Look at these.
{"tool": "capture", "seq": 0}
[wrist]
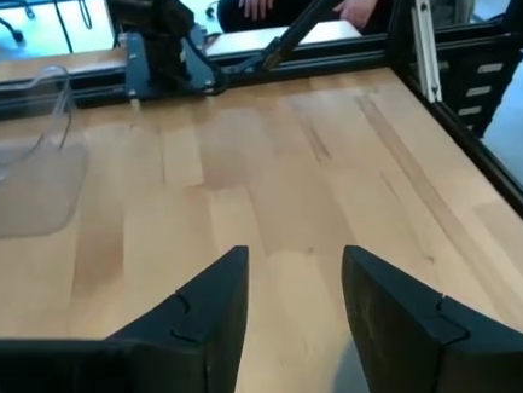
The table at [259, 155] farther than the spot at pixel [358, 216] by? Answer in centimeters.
6.8 centimeters

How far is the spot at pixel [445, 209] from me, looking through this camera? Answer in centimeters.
43.0 centimeters

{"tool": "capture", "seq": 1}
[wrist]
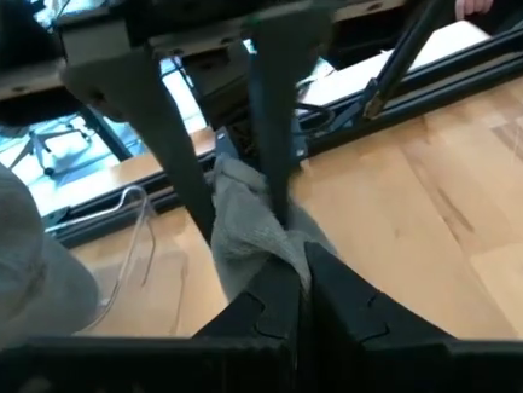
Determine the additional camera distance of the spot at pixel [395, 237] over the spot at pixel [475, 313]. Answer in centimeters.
7.5 centimeters

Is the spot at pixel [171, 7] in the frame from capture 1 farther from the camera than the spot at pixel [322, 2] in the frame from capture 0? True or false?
false

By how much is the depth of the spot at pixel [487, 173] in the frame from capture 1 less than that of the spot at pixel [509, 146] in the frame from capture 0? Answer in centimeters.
106.8 centimeters

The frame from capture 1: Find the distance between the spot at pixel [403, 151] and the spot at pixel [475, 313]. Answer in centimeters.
20.5 centimeters

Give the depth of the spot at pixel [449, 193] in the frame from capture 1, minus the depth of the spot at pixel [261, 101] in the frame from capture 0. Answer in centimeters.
-18.4 centimeters

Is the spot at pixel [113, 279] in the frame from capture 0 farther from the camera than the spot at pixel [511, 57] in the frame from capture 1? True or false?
false

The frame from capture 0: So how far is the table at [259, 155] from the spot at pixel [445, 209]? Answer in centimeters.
22.4 centimeters

